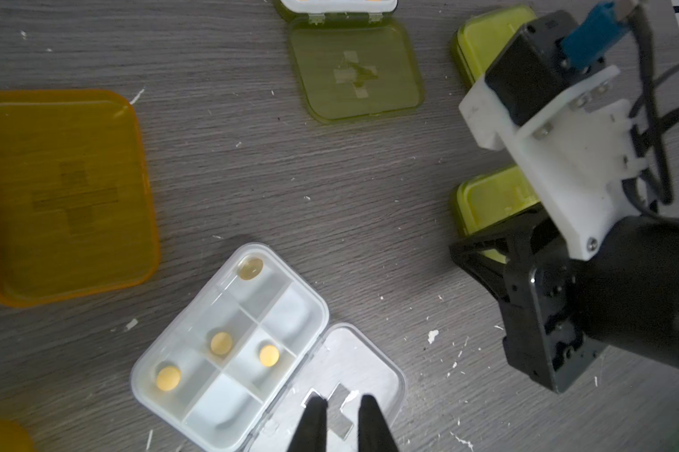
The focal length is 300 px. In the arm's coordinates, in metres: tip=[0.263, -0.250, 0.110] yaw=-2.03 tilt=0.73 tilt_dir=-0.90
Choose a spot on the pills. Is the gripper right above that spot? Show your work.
Pills: pixel (269, 354)
Where the gripper would land: (282, 364)
Offset right in the picture ~ -0.007 m
Offset up in the picture ~ 0.005 m
Picture right, in the arm's axes = (cos(yaw), sin(yaw)) = (cos(-2.03), sin(-2.03)) = (-0.443, -0.896)
Picture up, in the arm's axes = (-sin(yaw), cos(yaw)) = (0.896, -0.443)
Move = offset right * picture right + offset up * picture up = -0.007 * (-0.443, -0.896) + 0.005 * (0.896, -0.443) = (0.008, 0.004) m
New position = tip + move = (0.263, -0.250) + (0.008, 0.004) = (0.271, -0.246) m
Length of the move = sqrt(0.008**2 + 0.004**2) = 0.009 m
Lined up (within 0.02 m)? 0.009 < 0.02, so yes
